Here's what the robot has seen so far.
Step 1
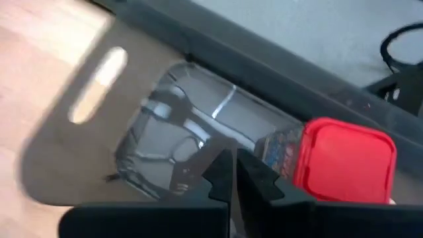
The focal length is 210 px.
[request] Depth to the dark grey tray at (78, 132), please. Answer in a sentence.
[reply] The dark grey tray at (78, 132) has a depth from the camera of 0.198 metres.
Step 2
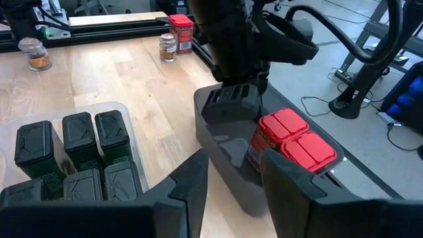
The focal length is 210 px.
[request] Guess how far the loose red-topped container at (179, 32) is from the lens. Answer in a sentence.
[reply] In this image, the depth of the loose red-topped container at (179, 32) is roughly 0.520 metres.
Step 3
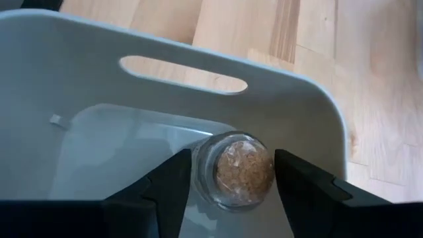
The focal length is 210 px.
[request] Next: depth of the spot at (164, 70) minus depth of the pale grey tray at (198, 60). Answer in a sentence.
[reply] The distance from the camera to the spot at (164, 70) exceeds that to the pale grey tray at (198, 60) by 0.074 metres.
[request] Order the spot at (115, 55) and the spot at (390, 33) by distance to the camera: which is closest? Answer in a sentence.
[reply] Comparing how far the spot at (115, 55) and the spot at (390, 33) are from the camera, the nearer is the spot at (115, 55).
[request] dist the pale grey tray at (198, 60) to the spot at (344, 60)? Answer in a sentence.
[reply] The spot at (344, 60) lies at a distance from the pale grey tray at (198, 60) of about 0.197 metres.
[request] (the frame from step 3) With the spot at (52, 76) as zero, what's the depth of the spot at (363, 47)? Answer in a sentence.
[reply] From the viewpoint, the spot at (363, 47) is farther than the spot at (52, 76) by approximately 0.140 metres.
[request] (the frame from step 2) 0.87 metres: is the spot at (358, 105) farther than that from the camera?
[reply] Yep.
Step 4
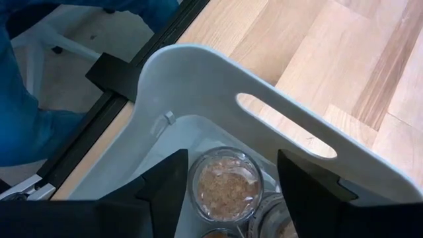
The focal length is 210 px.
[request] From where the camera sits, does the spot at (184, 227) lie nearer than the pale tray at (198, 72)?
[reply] Nope.
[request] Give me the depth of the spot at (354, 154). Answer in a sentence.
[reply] Measured from the camera, the spot at (354, 154) is 0.093 metres away.
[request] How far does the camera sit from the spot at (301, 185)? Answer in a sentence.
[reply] The spot at (301, 185) lies at roughly 0.081 metres from the camera.
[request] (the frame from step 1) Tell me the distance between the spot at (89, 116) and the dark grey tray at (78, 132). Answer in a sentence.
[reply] The straight-line distance between the spot at (89, 116) and the dark grey tray at (78, 132) is 0.017 metres.
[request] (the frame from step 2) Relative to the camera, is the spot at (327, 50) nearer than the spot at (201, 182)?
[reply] Nope.
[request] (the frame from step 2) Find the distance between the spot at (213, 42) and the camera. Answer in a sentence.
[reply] The spot at (213, 42) is at a depth of 0.237 metres.
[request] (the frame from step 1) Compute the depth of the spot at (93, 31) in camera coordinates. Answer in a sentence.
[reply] Seen from the camera, the spot at (93, 31) lies at a depth of 0.213 metres.
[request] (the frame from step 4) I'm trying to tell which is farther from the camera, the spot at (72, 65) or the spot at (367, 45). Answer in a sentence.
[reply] Of the spot at (72, 65) and the spot at (367, 45), the camera is farther from the spot at (72, 65).
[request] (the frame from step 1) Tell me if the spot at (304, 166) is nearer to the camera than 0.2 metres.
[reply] Yep.
